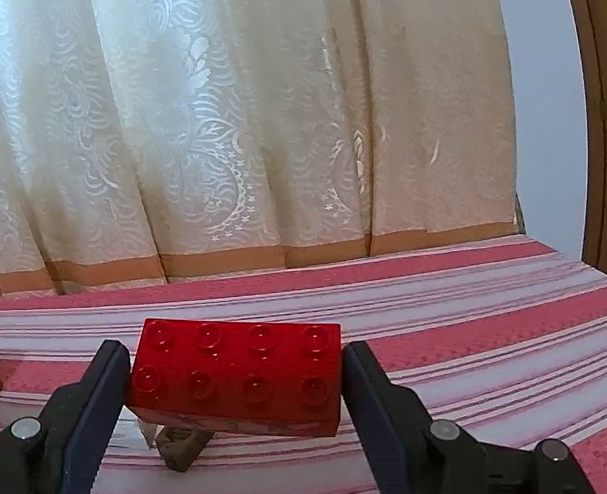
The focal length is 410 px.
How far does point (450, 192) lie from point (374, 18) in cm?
24.5

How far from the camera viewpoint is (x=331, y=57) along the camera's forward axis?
0.432 m

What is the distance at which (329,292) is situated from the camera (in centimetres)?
43.9

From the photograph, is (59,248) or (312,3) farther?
(59,248)

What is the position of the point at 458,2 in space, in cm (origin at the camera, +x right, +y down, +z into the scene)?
(21.1, -30.3, 42.2)

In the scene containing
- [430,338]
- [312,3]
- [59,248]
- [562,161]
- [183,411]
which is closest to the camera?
[183,411]

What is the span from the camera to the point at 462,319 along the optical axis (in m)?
0.360

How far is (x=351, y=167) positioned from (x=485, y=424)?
1.114 ft

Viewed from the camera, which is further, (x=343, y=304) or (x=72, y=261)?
(x=72, y=261)

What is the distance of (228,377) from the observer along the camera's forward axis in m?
0.105

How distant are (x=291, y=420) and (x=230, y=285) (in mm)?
385

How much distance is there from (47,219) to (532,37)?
2.649 ft

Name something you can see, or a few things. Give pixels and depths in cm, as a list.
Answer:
- red toy brick [236, 375]: 10.6 cm
- pink striped tablecloth [493, 349]: 30.7 cm

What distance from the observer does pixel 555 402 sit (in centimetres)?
23.1

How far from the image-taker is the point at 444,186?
20.39 inches

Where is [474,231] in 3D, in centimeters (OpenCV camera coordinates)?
(25.0, -2.1, 55.4)

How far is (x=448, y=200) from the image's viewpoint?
1.731 ft

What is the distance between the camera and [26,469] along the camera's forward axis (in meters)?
0.054
